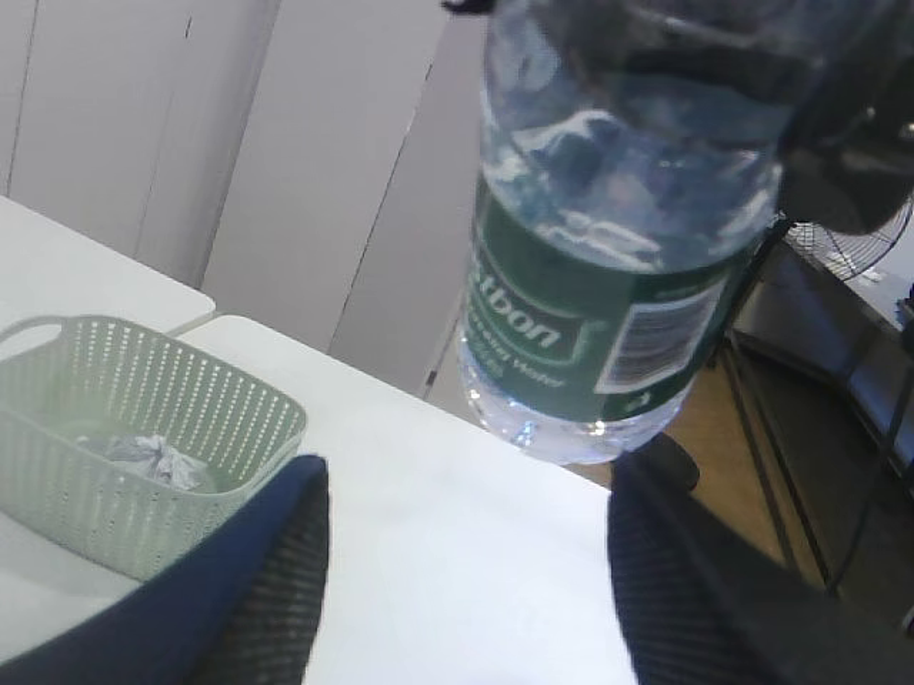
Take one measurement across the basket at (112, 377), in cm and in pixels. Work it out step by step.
Physical size ≈ 17.5 cm
Opposite edges: (76, 551), (172, 340)
Size in the image = √((172 − 76)² + (551 − 340)²) = 232 px
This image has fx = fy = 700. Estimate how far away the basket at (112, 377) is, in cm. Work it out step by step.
Distance from the camera = focal length × physical size / size in the image = 700 × 17.5 / 232 = 52.8 cm
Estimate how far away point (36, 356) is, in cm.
51.9
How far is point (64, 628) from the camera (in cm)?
41.6
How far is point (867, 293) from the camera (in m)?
2.578
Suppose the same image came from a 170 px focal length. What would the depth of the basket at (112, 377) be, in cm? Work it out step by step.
Distance from the camera = focal length × physical size / size in the image = 170 × 17.5 / 232 = 12.8 cm
